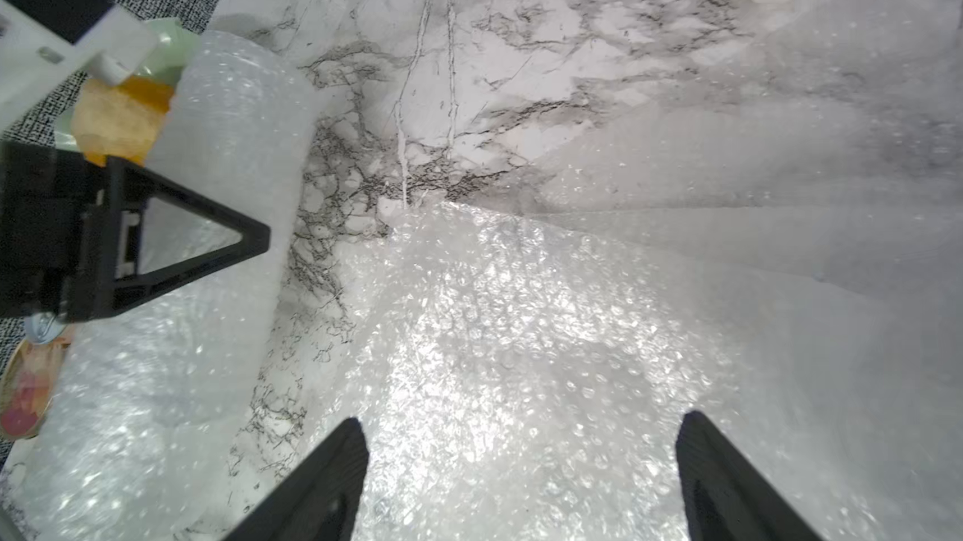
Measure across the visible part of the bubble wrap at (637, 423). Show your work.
Real size ≈ 32.6 cm
Opposite edges: (321, 377), (828, 452)
Apparent size = √((828 − 321)² + (452 − 377)²) = 513 px
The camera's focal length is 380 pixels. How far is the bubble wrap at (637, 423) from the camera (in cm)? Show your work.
Distance from the camera = focal length × real size ÷ apparent size = 380 × 32.6 ÷ 513 = 24.1 cm
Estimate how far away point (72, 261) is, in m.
0.152
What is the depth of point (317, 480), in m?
0.076
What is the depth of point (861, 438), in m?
0.185
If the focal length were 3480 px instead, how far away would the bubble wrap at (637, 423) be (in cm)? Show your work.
Distance from the camera = focal length × real size ÷ apparent size = 3480 × 32.6 ÷ 513 = 221.1 cm
